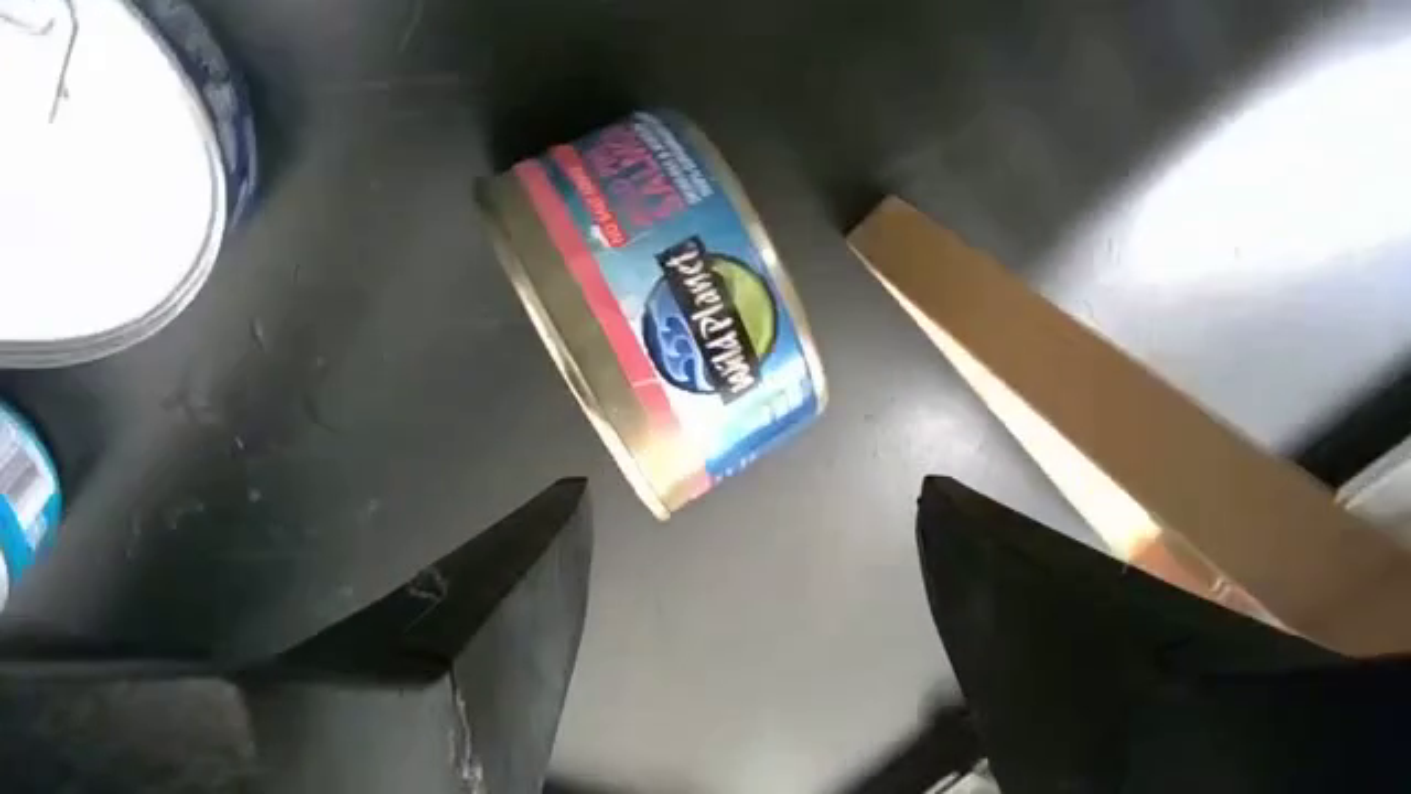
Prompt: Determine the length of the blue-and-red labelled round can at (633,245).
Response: Roughly 67 mm.

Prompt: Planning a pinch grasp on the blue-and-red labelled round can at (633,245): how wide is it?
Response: 42 mm or so.

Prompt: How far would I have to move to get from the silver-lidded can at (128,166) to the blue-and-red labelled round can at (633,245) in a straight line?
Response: The distance is about 94 mm.

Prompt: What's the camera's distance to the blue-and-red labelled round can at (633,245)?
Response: About 120 mm from the camera.

